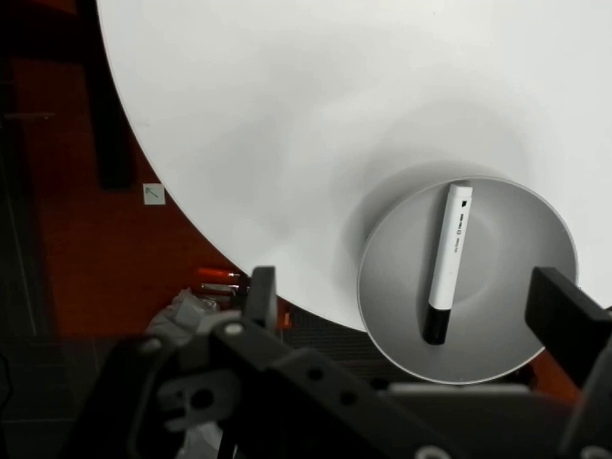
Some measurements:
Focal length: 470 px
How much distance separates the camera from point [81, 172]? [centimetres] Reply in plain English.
Point [81, 172] has a depth from the camera of 111.7 centimeters.
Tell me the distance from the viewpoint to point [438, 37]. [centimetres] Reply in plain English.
The camera depth at point [438, 37] is 37.1 centimeters.
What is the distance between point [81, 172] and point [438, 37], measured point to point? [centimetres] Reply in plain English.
The Euclidean distance from point [81, 172] to point [438, 37] measures 98.1 centimeters.
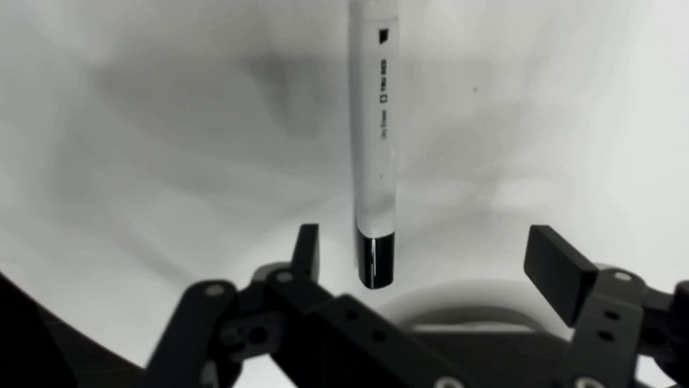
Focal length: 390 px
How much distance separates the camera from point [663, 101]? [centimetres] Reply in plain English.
Point [663, 101] has a depth from the camera of 18.9 centimeters.
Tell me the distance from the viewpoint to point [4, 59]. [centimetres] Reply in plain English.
The camera depth at point [4, 59] is 15.4 centimeters.
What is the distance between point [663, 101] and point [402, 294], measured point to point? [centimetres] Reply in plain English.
The Euclidean distance from point [663, 101] to point [402, 294] measures 16.6 centimeters.
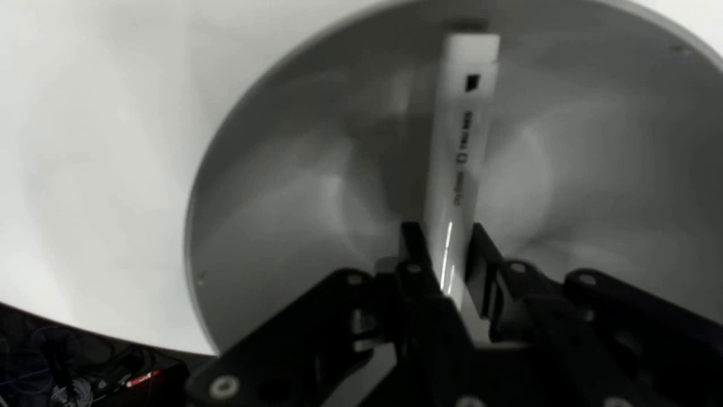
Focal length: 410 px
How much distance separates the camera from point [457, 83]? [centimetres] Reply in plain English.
Point [457, 83] has a depth from the camera of 12.8 centimeters.
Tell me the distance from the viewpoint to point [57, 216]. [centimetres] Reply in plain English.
The camera depth at point [57, 216] is 18.8 centimeters.
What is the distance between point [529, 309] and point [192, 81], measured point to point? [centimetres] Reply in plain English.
The Euclidean distance from point [529, 309] to point [192, 81] measures 14.4 centimeters.
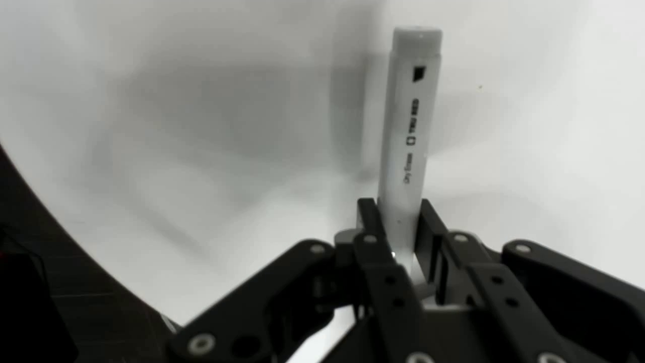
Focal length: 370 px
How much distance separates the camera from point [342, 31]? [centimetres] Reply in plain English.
Point [342, 31] has a depth from the camera of 18.0 centimeters.
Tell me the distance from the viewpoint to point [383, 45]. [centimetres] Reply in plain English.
The camera depth at point [383, 45] is 18.5 centimeters.
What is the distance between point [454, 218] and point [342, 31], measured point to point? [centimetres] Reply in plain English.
The Euclidean distance from point [454, 218] to point [342, 31] measures 13.9 centimeters.
